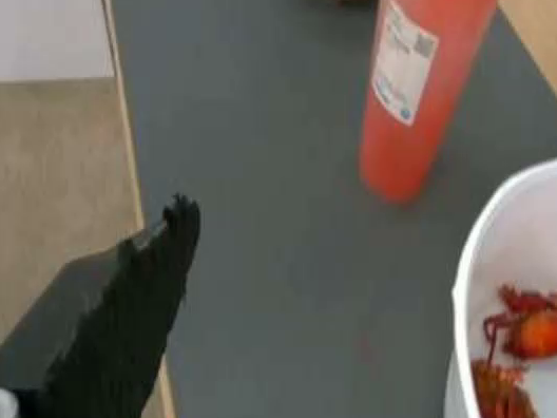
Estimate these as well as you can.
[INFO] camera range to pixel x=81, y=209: 131 cm
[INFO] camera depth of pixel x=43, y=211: 130 cm
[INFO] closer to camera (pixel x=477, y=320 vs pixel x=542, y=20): pixel x=477, y=320
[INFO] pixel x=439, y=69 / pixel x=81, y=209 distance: 115 cm
